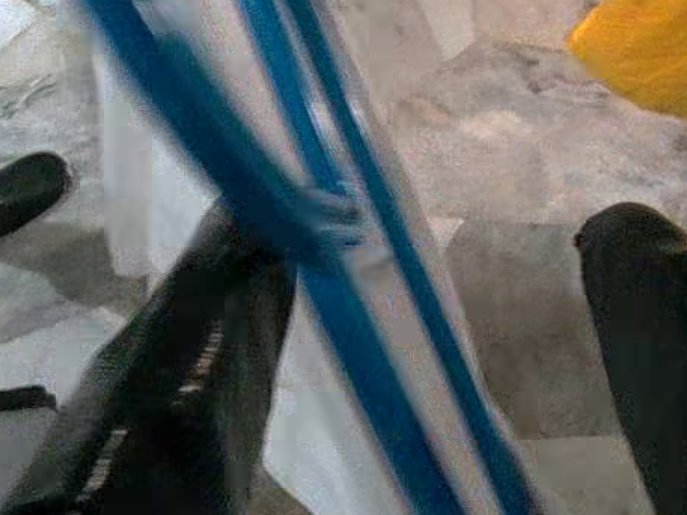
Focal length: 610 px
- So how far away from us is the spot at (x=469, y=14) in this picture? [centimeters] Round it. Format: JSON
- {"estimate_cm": 94}
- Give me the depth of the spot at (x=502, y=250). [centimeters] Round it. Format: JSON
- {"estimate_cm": 87}
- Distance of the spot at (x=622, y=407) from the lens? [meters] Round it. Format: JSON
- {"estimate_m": 0.08}
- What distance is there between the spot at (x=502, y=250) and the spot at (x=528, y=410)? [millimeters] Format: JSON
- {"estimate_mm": 224}
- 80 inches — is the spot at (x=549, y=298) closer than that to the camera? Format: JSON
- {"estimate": true}
